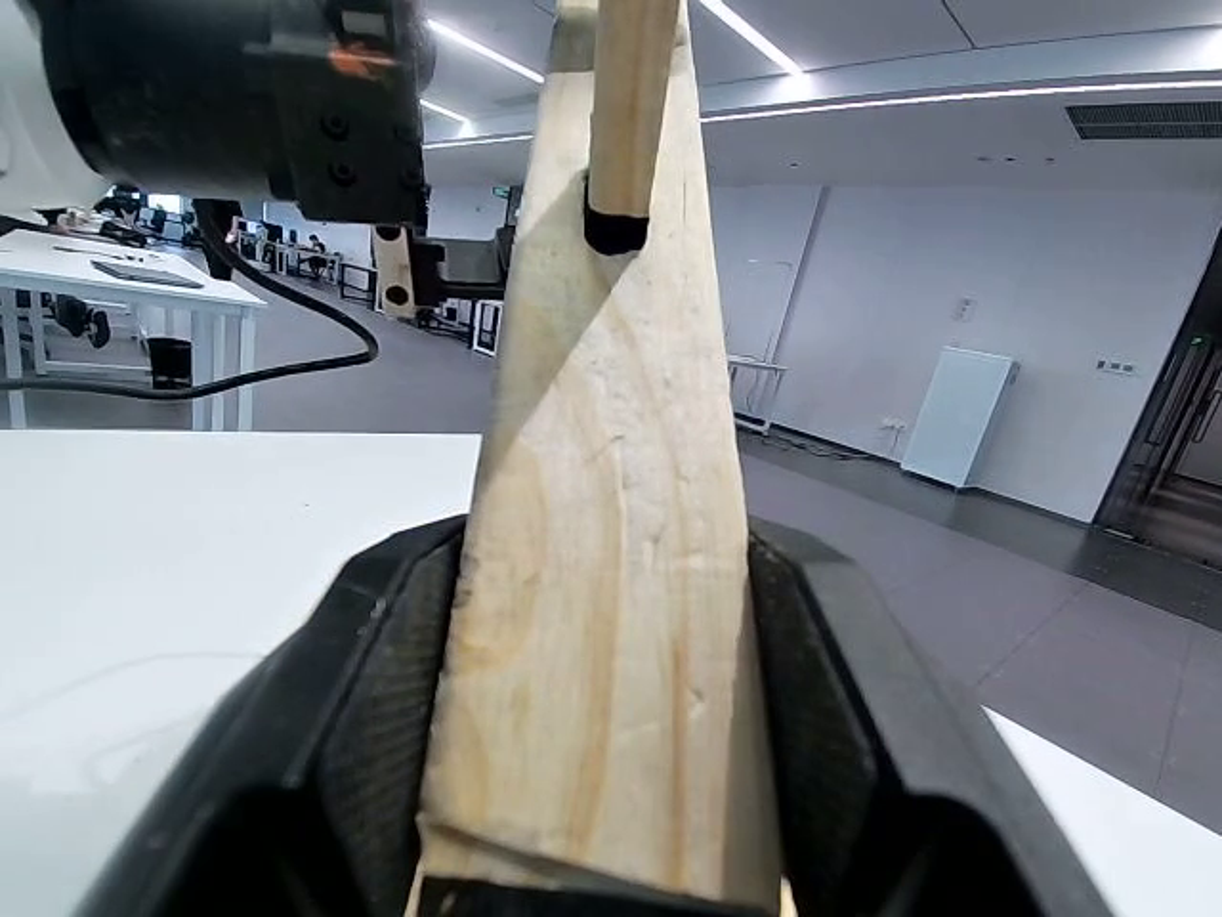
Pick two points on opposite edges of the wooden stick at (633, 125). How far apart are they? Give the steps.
Real span: about 1.0 cm
Endpoints: (593, 120), (661, 129)
Span in pixels = sqrt((661 - 593)^2 + (129 - 120)^2) = 69 px
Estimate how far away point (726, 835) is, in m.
0.066
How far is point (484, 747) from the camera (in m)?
0.067
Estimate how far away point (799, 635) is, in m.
0.066
